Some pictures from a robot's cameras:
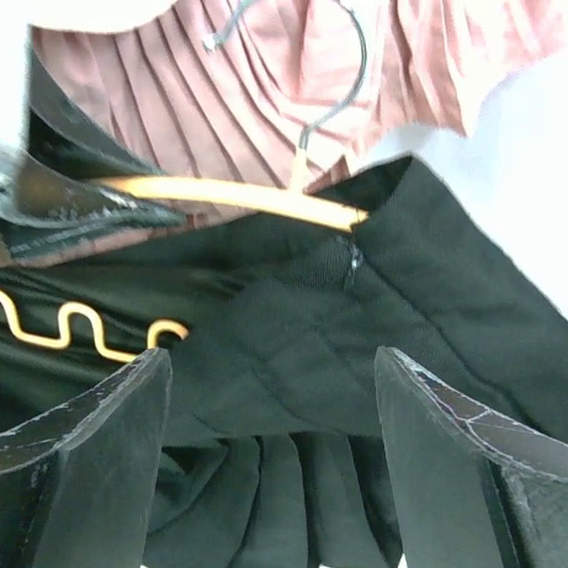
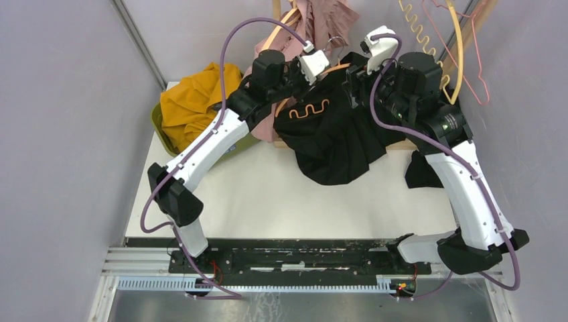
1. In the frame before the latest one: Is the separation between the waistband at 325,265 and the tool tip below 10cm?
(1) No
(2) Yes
2
